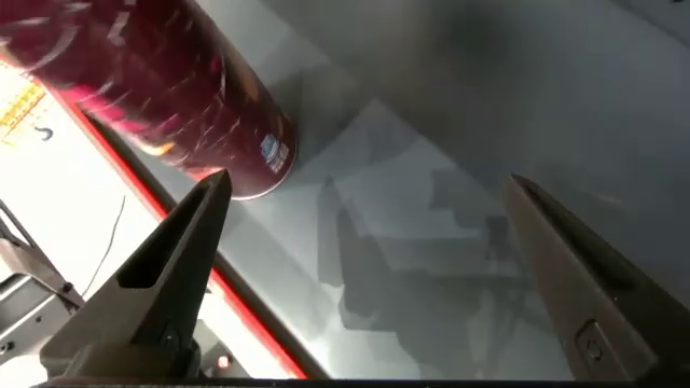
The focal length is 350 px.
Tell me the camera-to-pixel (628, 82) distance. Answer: 22.8 centimeters
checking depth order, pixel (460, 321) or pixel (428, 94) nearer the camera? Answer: Pixel (460, 321)
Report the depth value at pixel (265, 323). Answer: 20.7 centimeters
